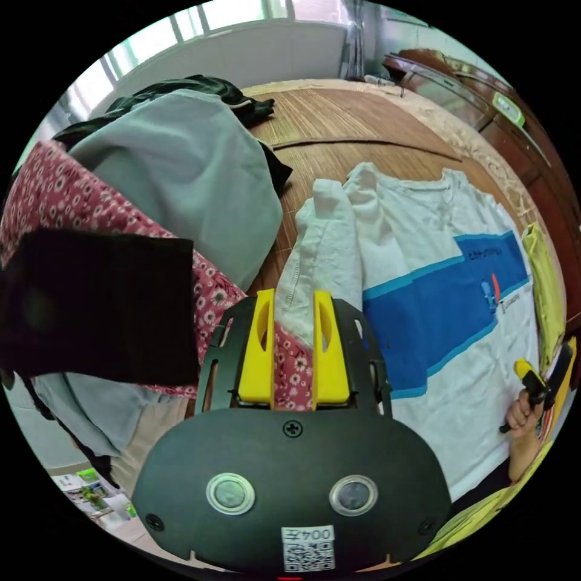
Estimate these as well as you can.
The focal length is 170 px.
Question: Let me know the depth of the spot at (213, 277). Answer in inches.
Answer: 6.6

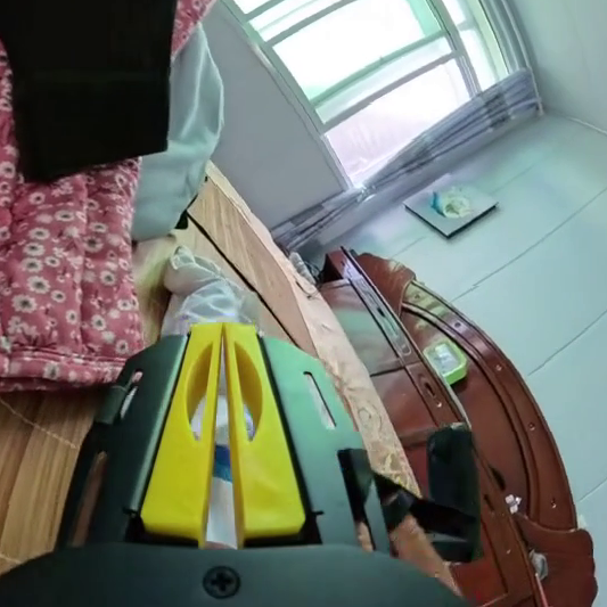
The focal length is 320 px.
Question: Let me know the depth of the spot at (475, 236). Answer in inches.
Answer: 87.0

